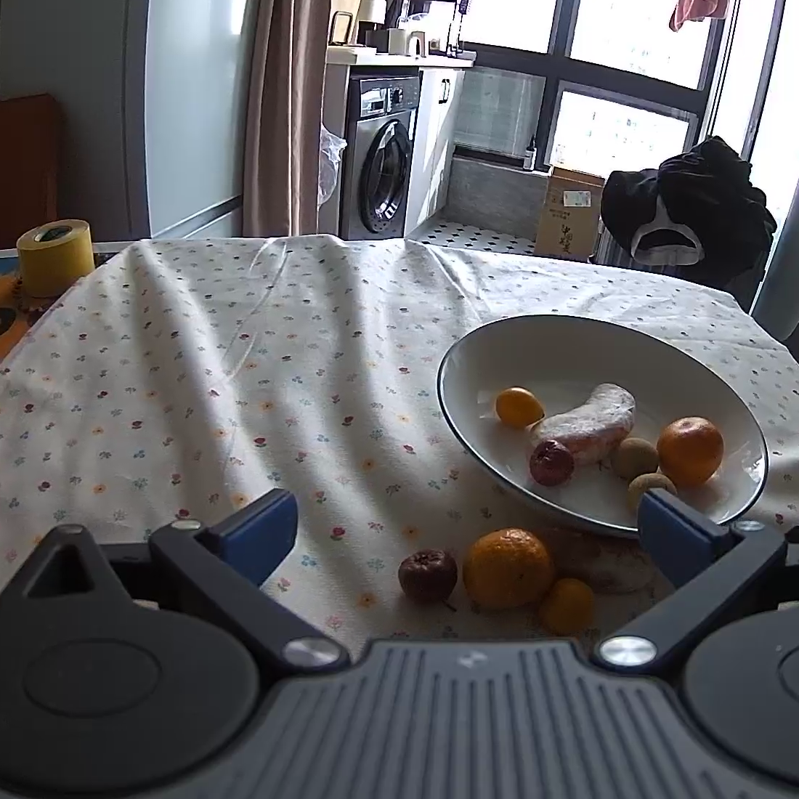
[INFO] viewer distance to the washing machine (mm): 1682
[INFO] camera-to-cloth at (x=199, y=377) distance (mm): 311
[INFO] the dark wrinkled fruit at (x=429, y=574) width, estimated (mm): 25
